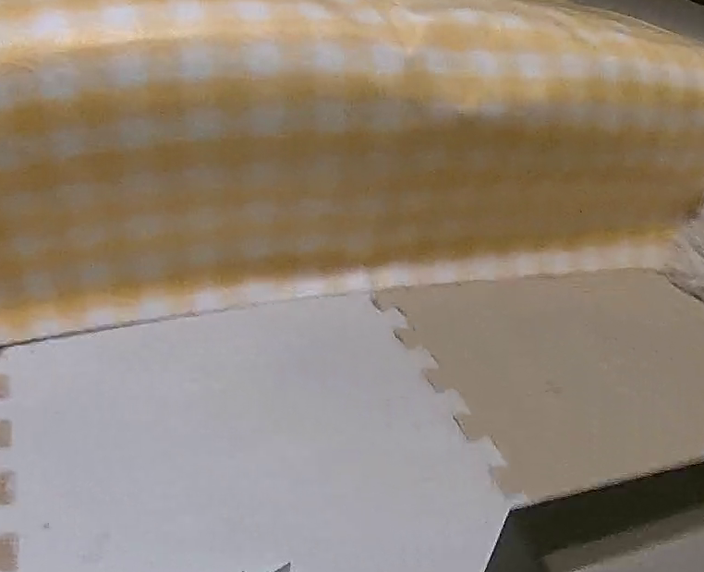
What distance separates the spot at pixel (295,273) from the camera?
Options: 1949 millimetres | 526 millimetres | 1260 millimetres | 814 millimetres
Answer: 526 millimetres
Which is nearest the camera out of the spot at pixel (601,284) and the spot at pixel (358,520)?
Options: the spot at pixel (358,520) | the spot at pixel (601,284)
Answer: the spot at pixel (358,520)
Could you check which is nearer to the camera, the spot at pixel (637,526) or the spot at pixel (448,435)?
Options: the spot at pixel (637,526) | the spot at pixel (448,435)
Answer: the spot at pixel (637,526)
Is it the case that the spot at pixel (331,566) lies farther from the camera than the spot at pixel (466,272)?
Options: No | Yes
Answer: No
